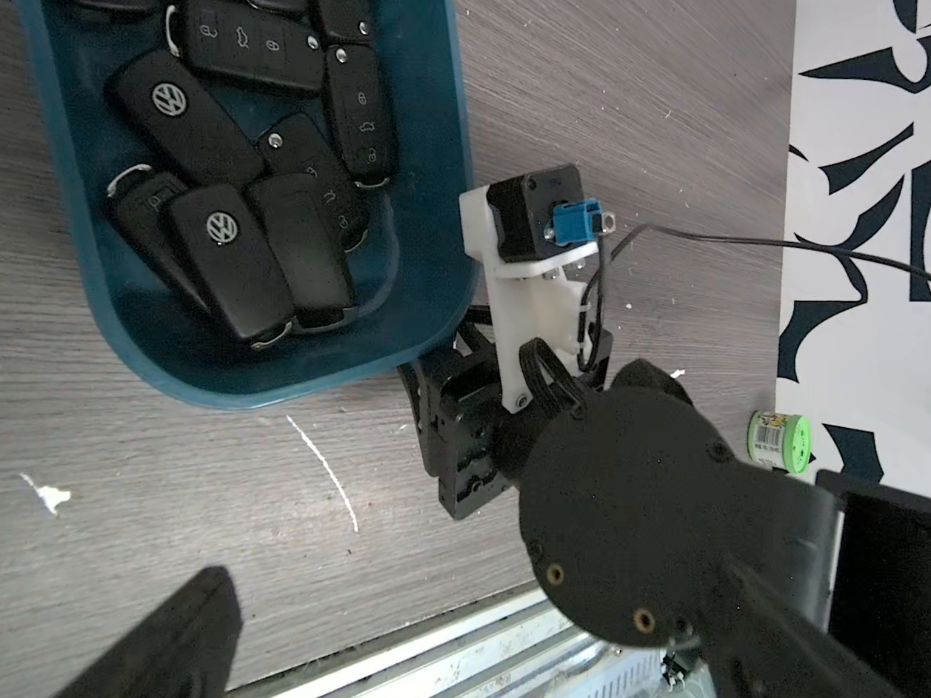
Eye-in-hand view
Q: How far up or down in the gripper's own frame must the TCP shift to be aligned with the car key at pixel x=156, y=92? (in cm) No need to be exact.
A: It's 7 centimeters up.
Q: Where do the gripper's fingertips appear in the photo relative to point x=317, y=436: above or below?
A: The gripper's fingertips appear below point x=317, y=436 in the photo.
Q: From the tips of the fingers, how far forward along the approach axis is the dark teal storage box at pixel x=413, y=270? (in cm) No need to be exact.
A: Looks like 20 centimeters.
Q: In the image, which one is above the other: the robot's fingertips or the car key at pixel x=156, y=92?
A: In the image, the car key at pixel x=156, y=92 is above the robot's fingertips.
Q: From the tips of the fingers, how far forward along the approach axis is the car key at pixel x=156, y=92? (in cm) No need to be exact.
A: Looks like 15 centimeters.
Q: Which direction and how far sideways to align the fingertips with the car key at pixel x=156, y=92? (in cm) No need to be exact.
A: About 12 centimeters left.
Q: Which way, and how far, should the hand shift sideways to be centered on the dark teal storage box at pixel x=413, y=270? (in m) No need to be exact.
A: I'd say 0.03 meters left.
